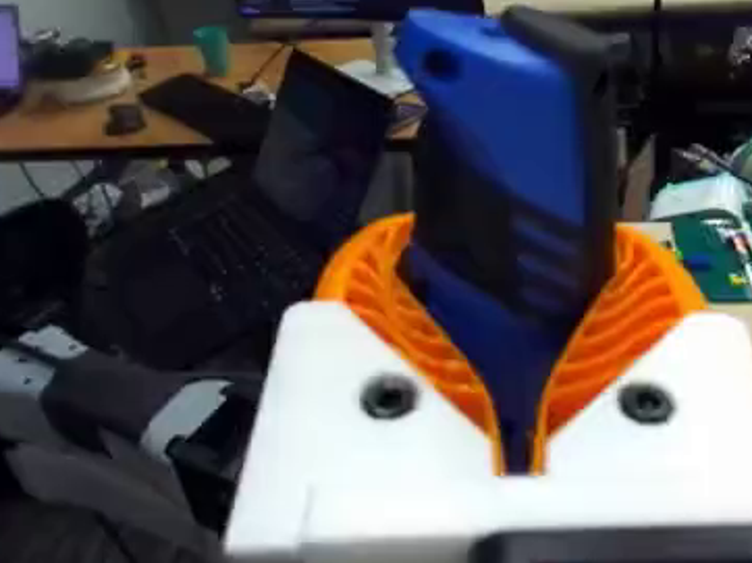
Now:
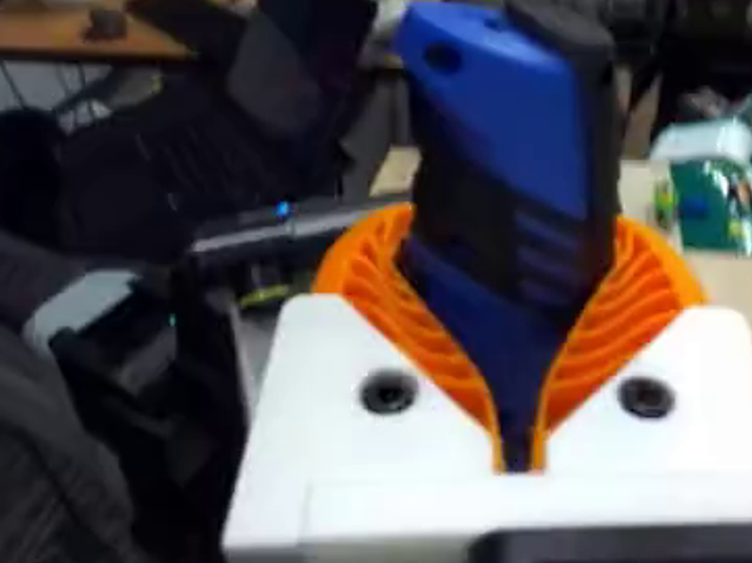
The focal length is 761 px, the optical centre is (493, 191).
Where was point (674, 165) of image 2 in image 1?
[674, 220]
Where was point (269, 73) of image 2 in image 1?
[292, 164]
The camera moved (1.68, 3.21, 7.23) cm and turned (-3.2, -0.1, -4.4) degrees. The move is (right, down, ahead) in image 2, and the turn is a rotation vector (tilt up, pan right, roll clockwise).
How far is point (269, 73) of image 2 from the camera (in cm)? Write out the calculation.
In image 1: (292, 164)
Lens distortion: small
With the camera's turn undone = (292, 164) rotated by (3.2, 0.1, 4.4) degrees = (297, 106)
Disparity in y = 106 - 73 = 33 px
Pixels from centre = 106 - 191 = -85 px
Depth = (focal length * move down - pixels from centre * move ahead) / disparity = (761 * 3.21 - (-85) * 7.23) / 33 = (2442.81 - (-614.55)) / 33 = 3057.36 / 33 = 92.6 cm
